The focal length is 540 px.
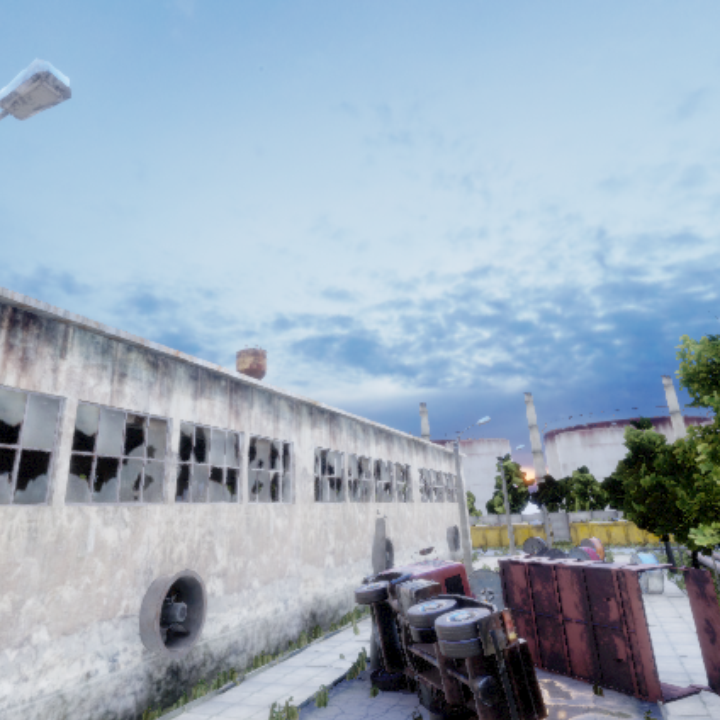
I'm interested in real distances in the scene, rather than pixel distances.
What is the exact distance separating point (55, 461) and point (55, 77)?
33.5 ft

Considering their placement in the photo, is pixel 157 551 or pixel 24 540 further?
pixel 157 551

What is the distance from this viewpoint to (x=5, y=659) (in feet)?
39.5

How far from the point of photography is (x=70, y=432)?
14.0 metres

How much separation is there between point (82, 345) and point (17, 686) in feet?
25.4

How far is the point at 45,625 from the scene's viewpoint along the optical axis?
42.4 ft

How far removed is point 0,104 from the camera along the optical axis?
6420mm

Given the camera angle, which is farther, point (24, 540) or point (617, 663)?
point (617, 663)

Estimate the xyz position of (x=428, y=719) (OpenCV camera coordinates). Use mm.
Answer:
(1696, 8938, 14684)

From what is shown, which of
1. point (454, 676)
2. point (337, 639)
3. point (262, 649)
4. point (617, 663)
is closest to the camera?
point (454, 676)

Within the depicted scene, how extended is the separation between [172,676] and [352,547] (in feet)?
45.7

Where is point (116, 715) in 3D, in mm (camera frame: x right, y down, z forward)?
(-6194, 8908, 14566)

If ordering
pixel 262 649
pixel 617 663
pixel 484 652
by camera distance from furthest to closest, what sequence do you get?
pixel 262 649
pixel 617 663
pixel 484 652

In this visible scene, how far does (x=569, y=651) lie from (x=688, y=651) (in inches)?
223

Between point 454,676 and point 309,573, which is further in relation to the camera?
point 309,573

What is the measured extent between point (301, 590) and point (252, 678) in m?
5.36

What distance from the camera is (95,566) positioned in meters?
14.4

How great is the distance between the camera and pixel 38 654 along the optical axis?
12731 mm

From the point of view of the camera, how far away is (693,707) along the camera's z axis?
14692mm

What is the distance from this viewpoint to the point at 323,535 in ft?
87.2

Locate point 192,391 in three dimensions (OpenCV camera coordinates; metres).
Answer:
(-5.79, 1.01, 18.77)

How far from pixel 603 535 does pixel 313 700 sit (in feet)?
189

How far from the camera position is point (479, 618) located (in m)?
12.1
